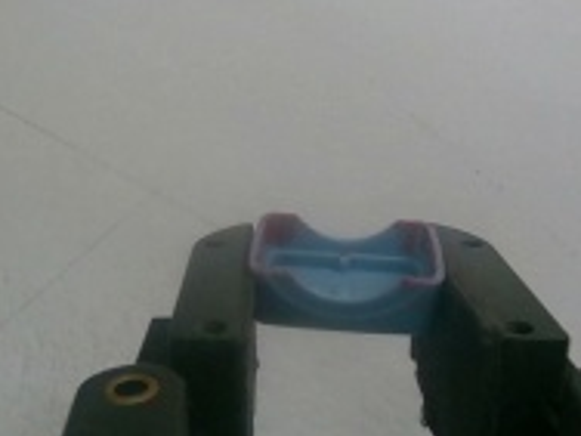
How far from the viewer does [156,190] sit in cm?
18.9

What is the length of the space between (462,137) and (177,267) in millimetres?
113

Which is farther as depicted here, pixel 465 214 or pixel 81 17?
pixel 81 17

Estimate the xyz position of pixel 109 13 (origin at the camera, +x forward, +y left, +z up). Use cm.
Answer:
(24.9, 6.7, 7.5)

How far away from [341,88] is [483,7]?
0.342 ft

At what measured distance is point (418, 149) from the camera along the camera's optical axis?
22.2cm

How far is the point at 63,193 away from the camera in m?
0.183

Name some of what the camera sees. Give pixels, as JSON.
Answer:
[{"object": "small blue cap", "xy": [350, 279]}]

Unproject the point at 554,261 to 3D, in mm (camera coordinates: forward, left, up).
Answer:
(196, -77, -13)

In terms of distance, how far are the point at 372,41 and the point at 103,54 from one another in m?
0.103

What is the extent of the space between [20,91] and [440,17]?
17.5cm

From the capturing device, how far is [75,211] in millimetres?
179

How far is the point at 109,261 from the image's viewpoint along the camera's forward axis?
6.64 inches

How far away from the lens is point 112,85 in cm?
22.0

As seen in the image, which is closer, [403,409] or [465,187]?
[403,409]

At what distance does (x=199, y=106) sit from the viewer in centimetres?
22.0

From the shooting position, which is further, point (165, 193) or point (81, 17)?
point (81, 17)

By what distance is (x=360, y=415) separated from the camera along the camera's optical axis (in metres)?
0.150
